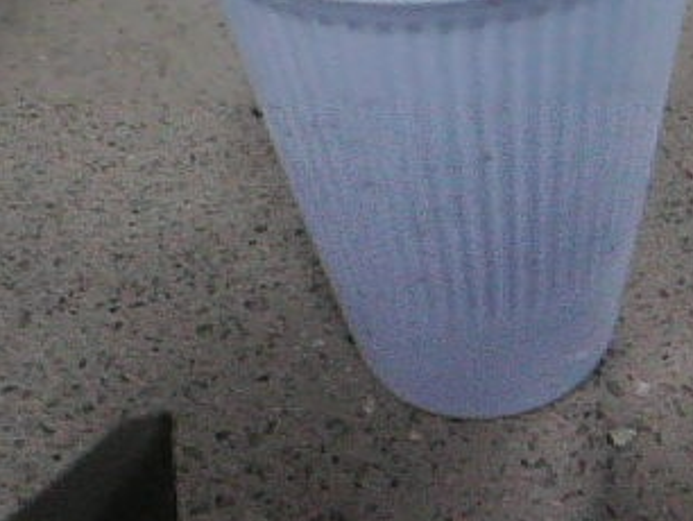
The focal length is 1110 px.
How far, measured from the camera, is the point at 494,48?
5.73 inches

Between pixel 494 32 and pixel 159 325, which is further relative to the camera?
pixel 159 325

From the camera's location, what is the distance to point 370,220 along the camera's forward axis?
0.582 feet

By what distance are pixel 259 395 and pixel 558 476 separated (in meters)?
0.065

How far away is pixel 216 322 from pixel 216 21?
0.421 feet

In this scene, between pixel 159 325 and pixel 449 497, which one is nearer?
pixel 449 497

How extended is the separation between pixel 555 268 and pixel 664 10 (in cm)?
5.0

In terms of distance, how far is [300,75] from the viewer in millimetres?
158

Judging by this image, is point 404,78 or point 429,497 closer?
point 404,78

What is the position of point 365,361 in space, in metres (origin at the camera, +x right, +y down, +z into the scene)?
(0.004, 0.021, 0.233)

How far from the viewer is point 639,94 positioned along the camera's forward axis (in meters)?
0.164

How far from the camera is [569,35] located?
146 millimetres

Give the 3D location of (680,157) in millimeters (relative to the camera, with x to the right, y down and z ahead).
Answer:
(83, -26, 270)

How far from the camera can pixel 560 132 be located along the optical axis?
6.31 inches

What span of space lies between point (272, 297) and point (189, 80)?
0.315 feet

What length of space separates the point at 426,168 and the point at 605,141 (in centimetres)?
2.8

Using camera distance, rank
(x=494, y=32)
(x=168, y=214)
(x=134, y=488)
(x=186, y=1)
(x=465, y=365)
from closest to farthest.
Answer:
1. (x=134, y=488)
2. (x=494, y=32)
3. (x=465, y=365)
4. (x=168, y=214)
5. (x=186, y=1)

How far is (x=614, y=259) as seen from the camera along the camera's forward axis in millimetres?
197

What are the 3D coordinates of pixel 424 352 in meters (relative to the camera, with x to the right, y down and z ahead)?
(0.015, 0.017, 0.206)

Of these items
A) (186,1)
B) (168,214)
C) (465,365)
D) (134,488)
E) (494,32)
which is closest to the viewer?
(134,488)

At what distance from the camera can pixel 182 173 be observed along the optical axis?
0.963 ft

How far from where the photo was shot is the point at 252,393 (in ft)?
0.777

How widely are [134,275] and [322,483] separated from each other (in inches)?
3.08
